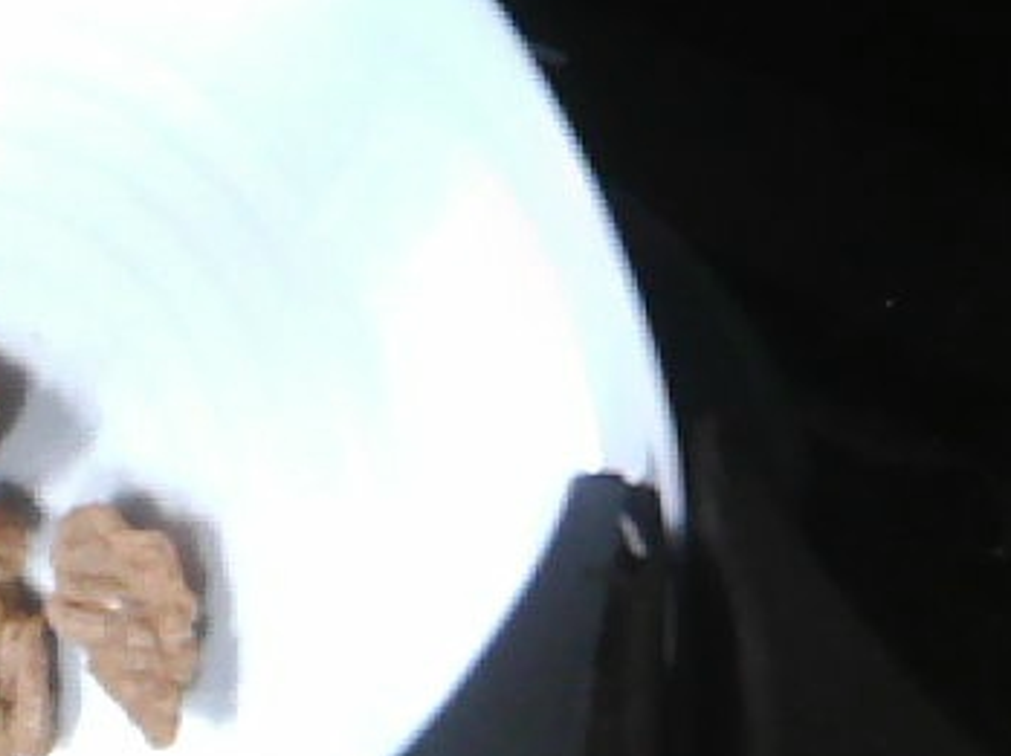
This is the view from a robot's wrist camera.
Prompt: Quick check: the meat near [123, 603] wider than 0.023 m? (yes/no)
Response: no

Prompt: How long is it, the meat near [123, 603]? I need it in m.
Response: ~0.02 m

